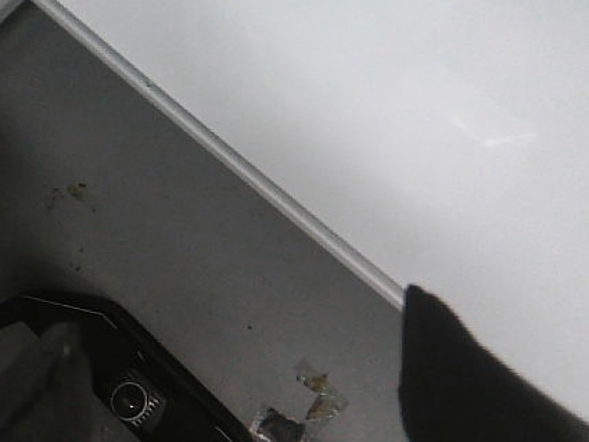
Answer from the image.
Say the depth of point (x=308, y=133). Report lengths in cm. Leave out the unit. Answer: 43.6
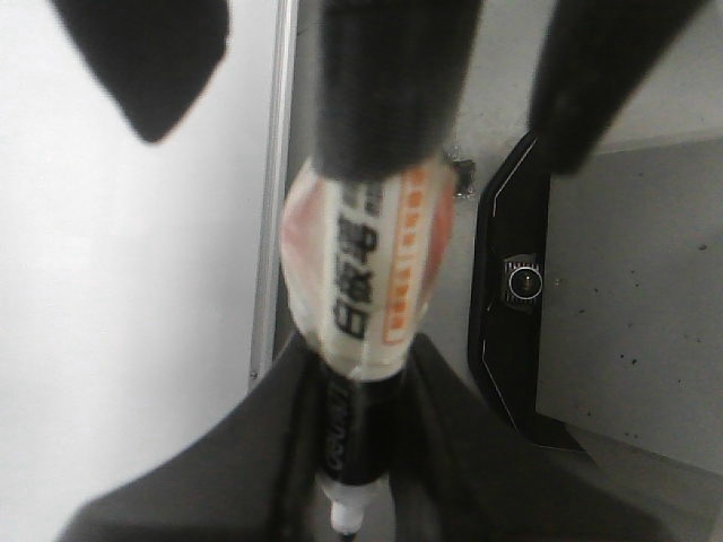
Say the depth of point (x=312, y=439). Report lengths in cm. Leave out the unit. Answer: 9.8
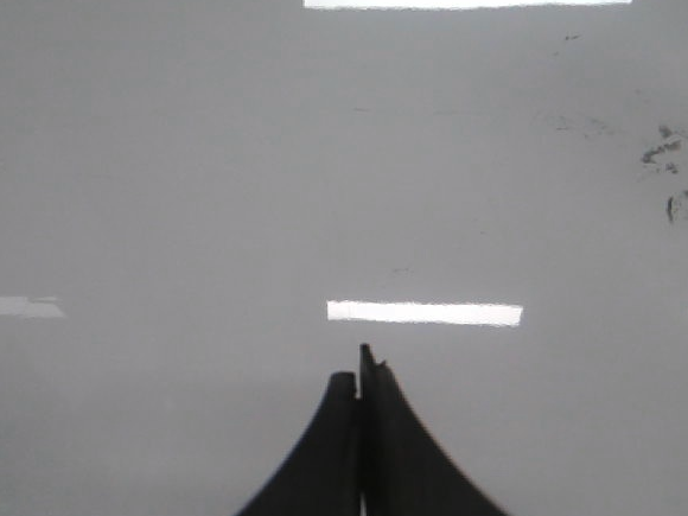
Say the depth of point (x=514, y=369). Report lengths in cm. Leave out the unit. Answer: 32.8
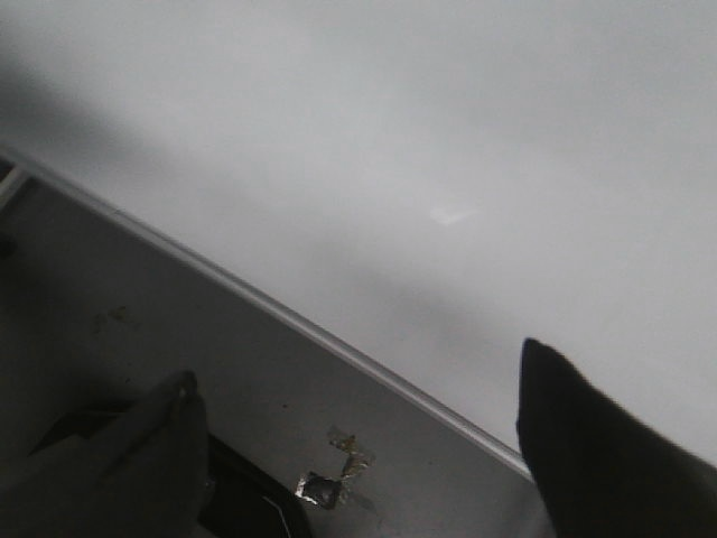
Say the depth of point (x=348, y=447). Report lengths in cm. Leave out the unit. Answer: 107.9
